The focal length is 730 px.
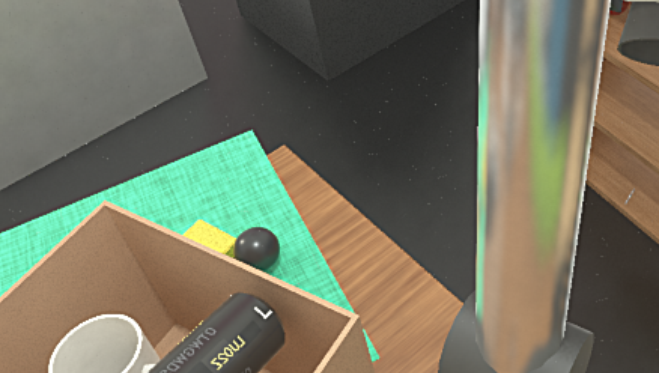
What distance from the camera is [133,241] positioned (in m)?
0.796

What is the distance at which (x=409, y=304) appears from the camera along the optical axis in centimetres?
87.8

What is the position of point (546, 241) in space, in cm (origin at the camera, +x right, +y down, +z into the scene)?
(13.6, 3.5, 44.8)

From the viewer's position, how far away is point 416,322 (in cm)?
86.1

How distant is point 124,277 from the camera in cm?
82.3

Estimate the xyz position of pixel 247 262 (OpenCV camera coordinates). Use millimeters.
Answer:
(-95, 90, 917)

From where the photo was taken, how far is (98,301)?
805 mm

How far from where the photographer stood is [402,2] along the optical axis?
2.212 m

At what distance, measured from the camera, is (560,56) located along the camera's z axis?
0.354 m

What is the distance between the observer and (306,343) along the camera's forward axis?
0.726 metres

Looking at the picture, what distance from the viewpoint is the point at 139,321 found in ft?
2.845
